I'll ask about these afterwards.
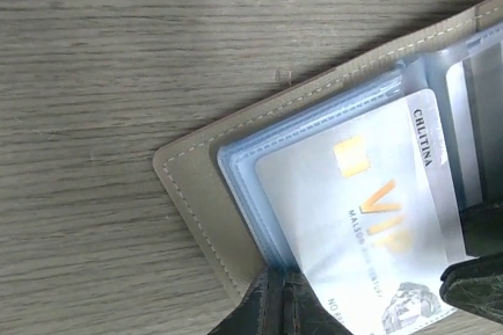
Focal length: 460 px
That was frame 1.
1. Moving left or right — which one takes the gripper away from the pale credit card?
left
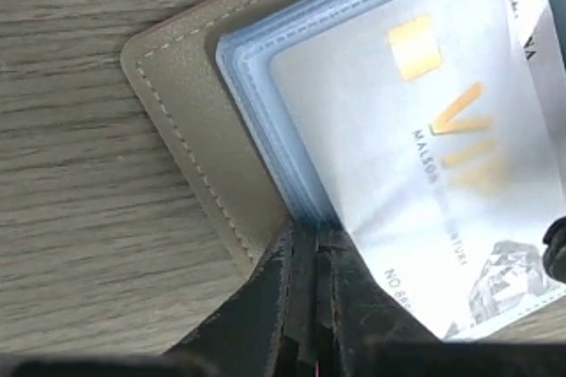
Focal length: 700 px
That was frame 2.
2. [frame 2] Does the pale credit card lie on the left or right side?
right
